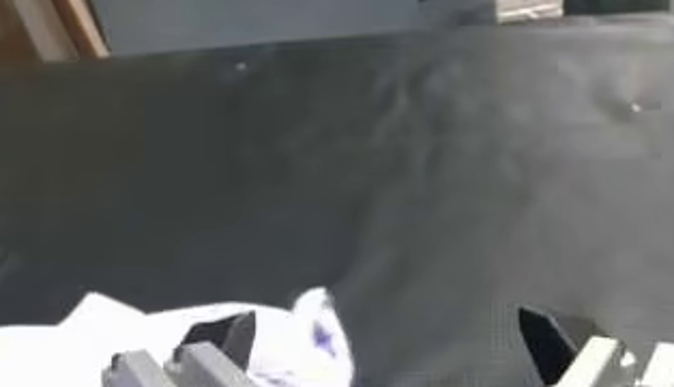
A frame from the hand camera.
1. I need to know: is the surface at (196, 1) nearer the camera than the surface at (421, 198) is? Return a boolean.
false
2. The surface at (245, 33): less than 100 centimetres from camera? Return a boolean.
false
3. How far away from the viewer does the surface at (567, 198) sit? Report lengths in centimetres. Reply in plain English.
Approximately 35.3 centimetres.
4. From where this photo was taken, how far away is the surface at (411, 250)? Report lengths in centimetres. Reply in plain English.
Approximately 35.2 centimetres.
5. Which is further off, the surface at (363, 170) or the surface at (54, 145)? Reply in plain English.
The surface at (54, 145) is further.
